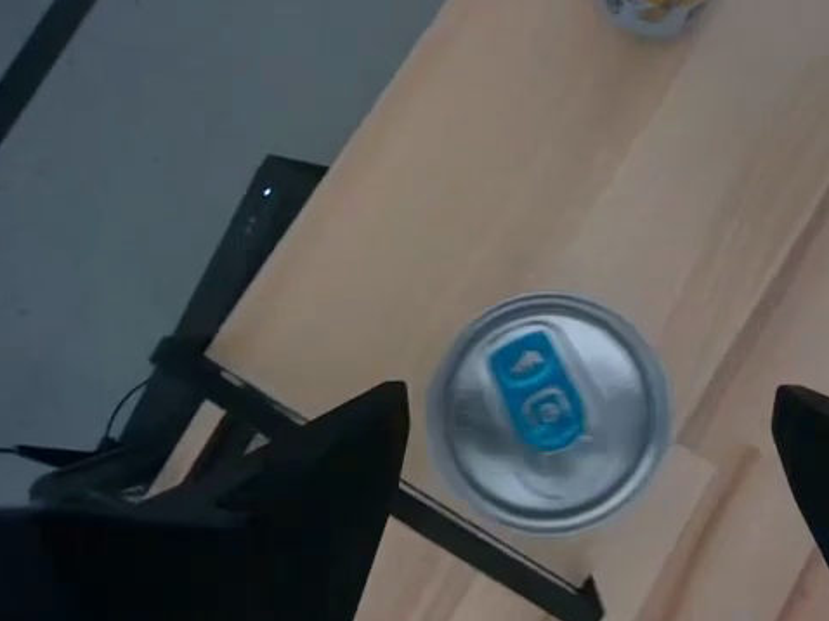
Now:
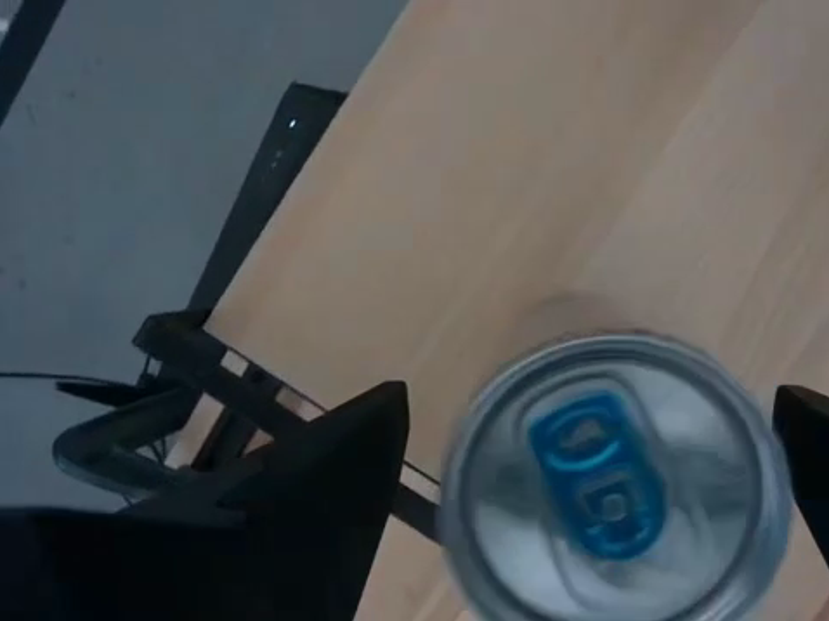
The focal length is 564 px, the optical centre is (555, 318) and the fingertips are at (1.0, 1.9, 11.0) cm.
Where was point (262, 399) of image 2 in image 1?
[261, 407]
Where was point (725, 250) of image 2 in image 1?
[649, 275]
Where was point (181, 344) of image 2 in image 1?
[187, 360]
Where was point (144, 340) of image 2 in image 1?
[159, 355]
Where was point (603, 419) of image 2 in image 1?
[539, 351]
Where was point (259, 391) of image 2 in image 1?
[253, 403]
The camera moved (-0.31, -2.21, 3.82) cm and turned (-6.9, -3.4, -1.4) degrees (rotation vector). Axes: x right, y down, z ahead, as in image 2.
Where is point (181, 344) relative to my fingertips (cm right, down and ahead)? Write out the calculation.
In image 1: (187, 360)
Lens distortion: small
Without the rotation = (187, 360) rotated by (6.9, 3.4, 1.4) degrees = (233, 283)
Parallax in y = 283 - 344 = -61 px
Pixels from centre = 283 - 318 = -35 px
Depth = (focal length * move down - pixels from centre * move ahead) / parallax = (564 * (-2.21) - (-35) * 3.82) / (-61) = (-1246.44 - (-133.7)) / (-61) = -1112.74 / (-61) = 18.2 cm
Right of the camera ≈ -12.3 cm
Down from the camera ≈ 0.9 cm
From the fingertips = (right, down, depth) - fingertips = (-12.3, 0.9, 18.2) - (1.0, 1.9, 11.0) = (-13.3, -1.0, 7.2) cm
Between the fingers? no
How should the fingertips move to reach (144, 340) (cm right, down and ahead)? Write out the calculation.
In image 1: (159, 355)
Lens distortion: small
Without the rotation = (159, 355) rotated by (6.9, 3.4, 1.4) degrees = (207, 278)
Parallax in x = 207 - 144 = 63 px
Pixels from centre = 207 - 555 = -348 px
Depth = (focal length * move right - pixels from centre * move ahead) / parallax = (564 * (-0.31) - (-348) * 3.82) / 63 = (-174.84 - (-1329.36)) / 63 = 1154.52 / 63 = 18.3 cm
Right of the camera ≈ -13.5 cm
Down from the camera ≈ 0.7 cm
From the fingertips = (right, down, depth) - fingertips = (-13.5, 0.7, 18.3) - (1.0, 1.9, 11.0) = (-14.5, -1.2, 7.3) cm
Between the fingers? no
